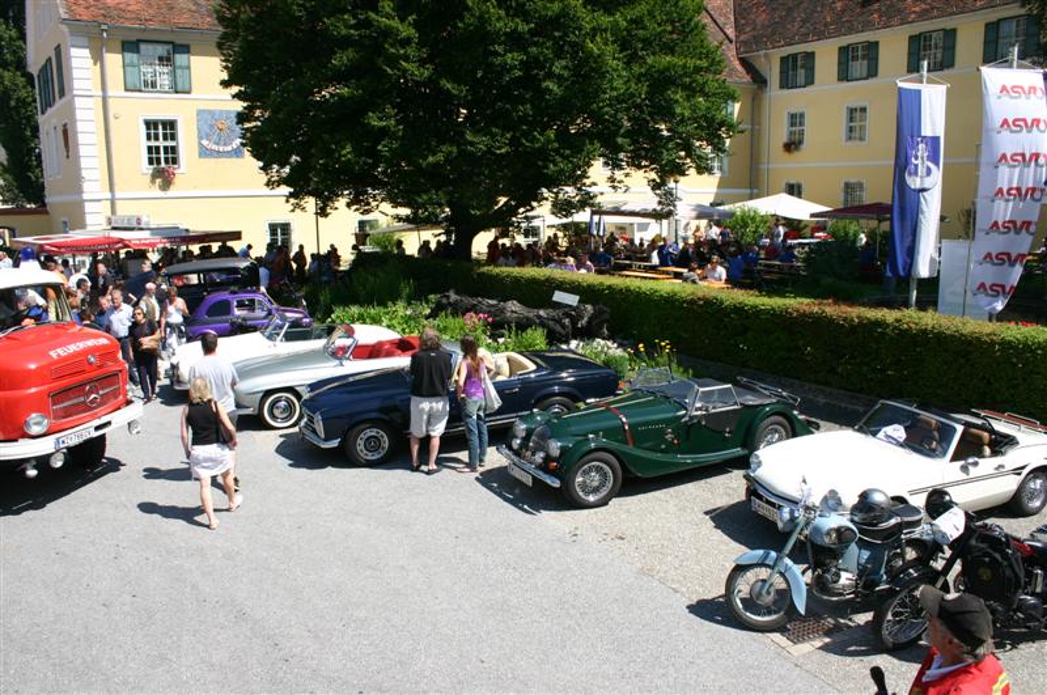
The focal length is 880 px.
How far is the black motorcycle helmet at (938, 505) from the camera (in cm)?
656.6
